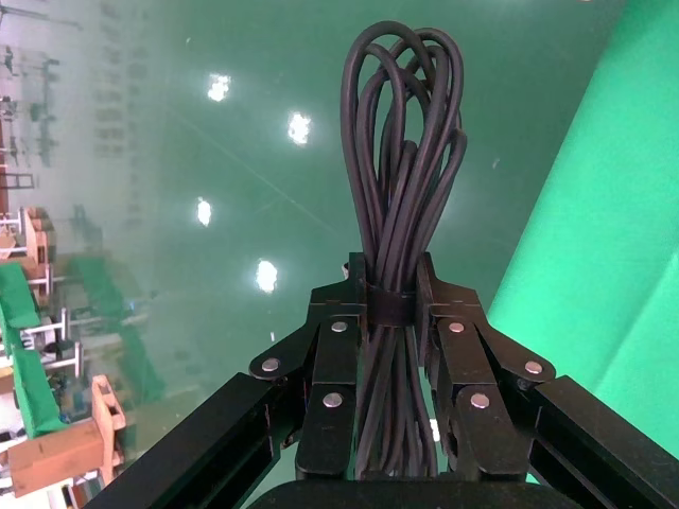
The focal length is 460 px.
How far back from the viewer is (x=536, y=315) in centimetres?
35.9

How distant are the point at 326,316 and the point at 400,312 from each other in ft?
0.10

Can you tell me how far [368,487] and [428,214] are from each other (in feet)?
0.33

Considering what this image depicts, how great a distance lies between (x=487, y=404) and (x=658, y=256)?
27.0 cm

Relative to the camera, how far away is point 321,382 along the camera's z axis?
0.10 metres

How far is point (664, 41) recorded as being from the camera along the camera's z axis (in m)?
0.28

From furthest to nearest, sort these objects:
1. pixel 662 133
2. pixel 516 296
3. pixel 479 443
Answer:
pixel 516 296, pixel 662 133, pixel 479 443

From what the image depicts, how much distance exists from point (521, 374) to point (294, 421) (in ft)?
0.18

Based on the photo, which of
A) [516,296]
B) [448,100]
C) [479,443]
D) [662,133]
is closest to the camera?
[479,443]

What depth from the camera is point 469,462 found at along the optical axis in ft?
0.27

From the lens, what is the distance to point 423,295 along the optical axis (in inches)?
5.42

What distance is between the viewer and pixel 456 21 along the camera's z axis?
44.1cm

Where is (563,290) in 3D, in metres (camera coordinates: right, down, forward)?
(0.171, 0.027, 0.341)

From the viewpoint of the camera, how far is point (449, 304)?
133 millimetres

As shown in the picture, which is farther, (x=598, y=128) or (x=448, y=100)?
(x=598, y=128)

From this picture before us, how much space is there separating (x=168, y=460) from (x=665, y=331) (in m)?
0.33

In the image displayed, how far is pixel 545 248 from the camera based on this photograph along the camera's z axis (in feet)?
1.15

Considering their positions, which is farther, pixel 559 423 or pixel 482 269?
pixel 482 269

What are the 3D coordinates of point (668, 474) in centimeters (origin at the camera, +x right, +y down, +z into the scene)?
(5.7, 3.8, 7.6)

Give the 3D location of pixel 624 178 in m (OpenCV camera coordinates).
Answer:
(0.193, -0.052, 0.301)

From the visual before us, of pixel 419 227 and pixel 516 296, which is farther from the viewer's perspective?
pixel 516 296

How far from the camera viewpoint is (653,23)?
0.28 m

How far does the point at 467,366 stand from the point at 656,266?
26.2 cm
